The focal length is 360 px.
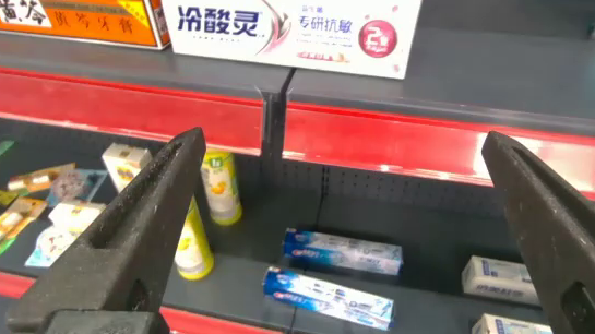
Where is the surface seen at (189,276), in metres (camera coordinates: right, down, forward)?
(-0.185, 0.189, 0.630)

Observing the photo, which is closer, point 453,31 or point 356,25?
point 356,25

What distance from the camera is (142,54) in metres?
0.31

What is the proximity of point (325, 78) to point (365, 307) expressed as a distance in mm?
405

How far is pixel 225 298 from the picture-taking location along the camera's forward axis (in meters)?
0.61

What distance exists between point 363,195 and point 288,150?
0.52m

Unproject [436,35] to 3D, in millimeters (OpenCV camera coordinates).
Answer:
(133, -126, 334)

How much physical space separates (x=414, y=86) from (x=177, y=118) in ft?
0.60

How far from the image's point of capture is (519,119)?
0.767ft

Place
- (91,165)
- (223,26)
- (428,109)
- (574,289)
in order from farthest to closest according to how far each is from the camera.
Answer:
(91,165) → (223,26) → (428,109) → (574,289)

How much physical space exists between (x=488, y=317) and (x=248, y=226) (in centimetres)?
43.6

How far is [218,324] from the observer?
1.915 feet

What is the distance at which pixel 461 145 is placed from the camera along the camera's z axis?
24.3cm

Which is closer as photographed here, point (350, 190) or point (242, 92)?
point (242, 92)

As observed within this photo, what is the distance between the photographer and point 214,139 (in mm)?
283

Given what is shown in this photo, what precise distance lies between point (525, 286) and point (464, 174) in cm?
43.2

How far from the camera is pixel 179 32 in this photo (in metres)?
0.30

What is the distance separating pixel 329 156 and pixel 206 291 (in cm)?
45.1

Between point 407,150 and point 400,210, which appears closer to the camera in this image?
point 407,150

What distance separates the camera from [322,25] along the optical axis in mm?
267

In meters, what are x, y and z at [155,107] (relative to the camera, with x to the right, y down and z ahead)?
(-0.110, -0.046, 0.283)

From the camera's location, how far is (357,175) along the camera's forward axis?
0.73 metres

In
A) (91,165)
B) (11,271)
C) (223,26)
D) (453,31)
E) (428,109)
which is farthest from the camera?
(91,165)
